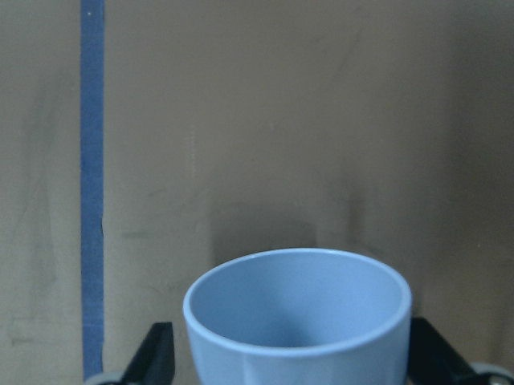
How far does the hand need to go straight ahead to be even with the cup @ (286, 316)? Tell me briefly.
The approach depth from the fingertips to the cup @ (286, 316) is about 8 millimetres.
